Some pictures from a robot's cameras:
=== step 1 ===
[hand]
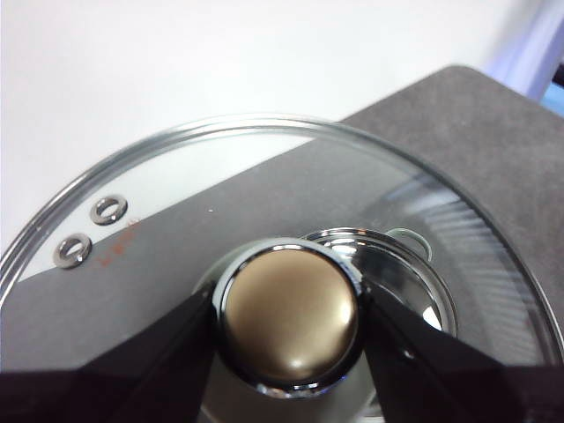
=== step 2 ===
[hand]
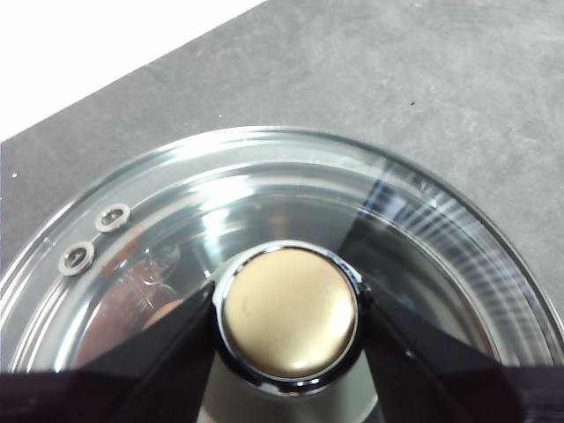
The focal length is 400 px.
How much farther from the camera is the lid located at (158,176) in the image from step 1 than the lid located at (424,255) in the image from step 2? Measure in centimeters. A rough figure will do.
52
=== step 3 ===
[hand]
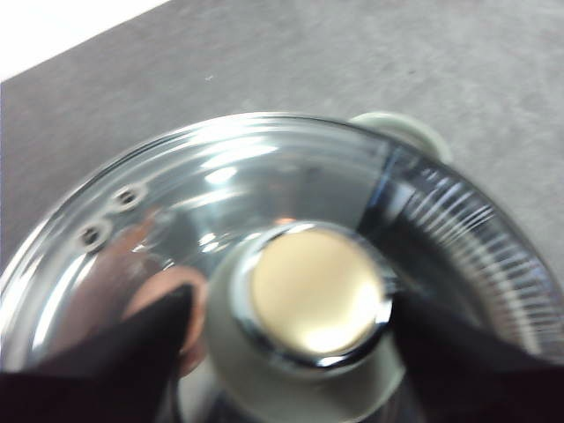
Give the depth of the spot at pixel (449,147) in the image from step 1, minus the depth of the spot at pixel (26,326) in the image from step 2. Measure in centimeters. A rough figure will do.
66
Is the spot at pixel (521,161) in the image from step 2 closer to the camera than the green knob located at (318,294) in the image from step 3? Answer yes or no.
No.
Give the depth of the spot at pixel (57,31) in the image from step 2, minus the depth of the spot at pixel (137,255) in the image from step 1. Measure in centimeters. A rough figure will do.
-28
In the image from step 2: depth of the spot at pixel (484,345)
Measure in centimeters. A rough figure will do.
9
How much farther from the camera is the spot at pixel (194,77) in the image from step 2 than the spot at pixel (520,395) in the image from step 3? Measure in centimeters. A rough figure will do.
43
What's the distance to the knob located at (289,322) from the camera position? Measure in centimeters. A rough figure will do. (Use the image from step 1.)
10
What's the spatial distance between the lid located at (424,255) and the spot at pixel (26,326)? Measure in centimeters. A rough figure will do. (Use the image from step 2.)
18
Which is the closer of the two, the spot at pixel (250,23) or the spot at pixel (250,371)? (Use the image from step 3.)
spot at pixel (250,371)
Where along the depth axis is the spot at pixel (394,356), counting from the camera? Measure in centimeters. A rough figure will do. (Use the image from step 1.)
9
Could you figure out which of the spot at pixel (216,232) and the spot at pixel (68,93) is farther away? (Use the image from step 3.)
spot at pixel (68,93)
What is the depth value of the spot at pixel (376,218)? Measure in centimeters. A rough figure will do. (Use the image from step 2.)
20
